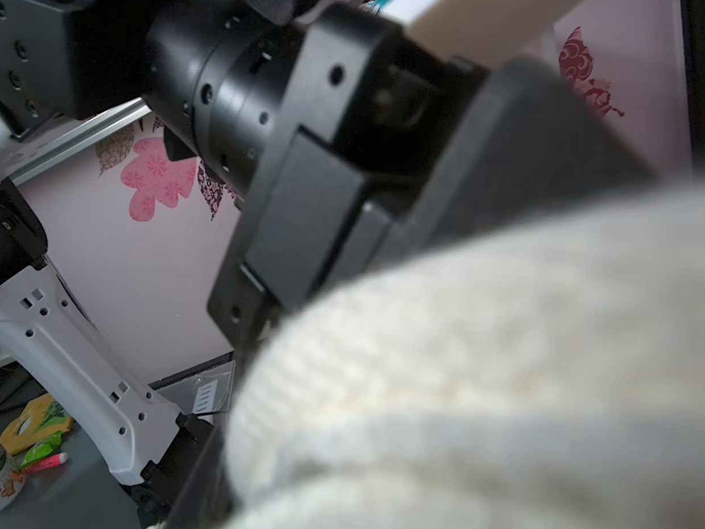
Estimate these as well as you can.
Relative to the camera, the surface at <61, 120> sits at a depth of one hundred twenty-seven millimetres.
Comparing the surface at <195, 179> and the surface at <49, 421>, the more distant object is the surface at <49, 421>.
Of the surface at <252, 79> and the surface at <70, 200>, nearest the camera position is the surface at <252, 79>.
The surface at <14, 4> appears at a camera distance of ninety-five millimetres.
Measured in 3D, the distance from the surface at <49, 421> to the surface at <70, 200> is four hundred twenty-three millimetres.
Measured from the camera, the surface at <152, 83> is one hundred nineteen millimetres away.
